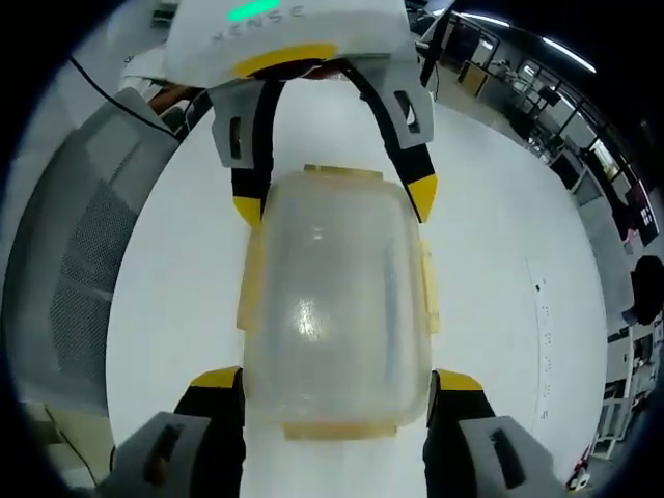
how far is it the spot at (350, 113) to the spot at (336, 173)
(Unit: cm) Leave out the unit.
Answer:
26.0
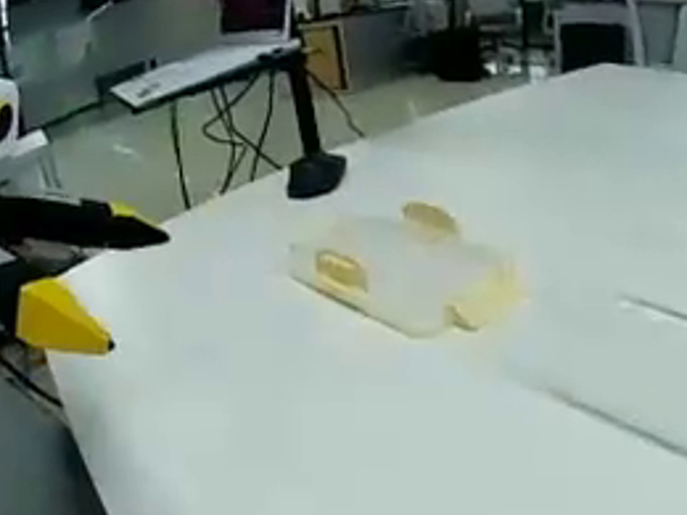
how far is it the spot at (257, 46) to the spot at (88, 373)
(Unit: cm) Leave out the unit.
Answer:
60.6
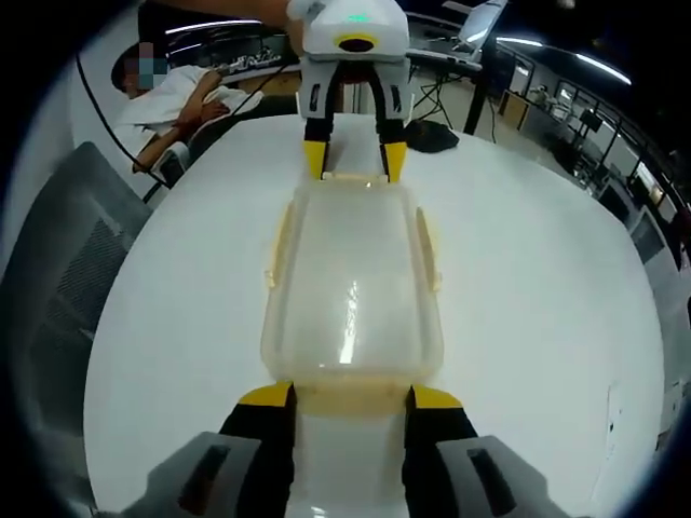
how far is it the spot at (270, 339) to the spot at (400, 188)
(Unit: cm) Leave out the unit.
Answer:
17.2
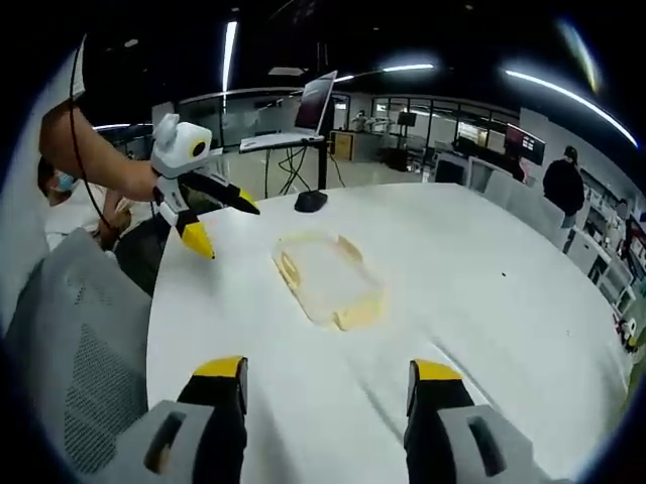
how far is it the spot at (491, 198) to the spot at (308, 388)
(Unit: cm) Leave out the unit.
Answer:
108.4
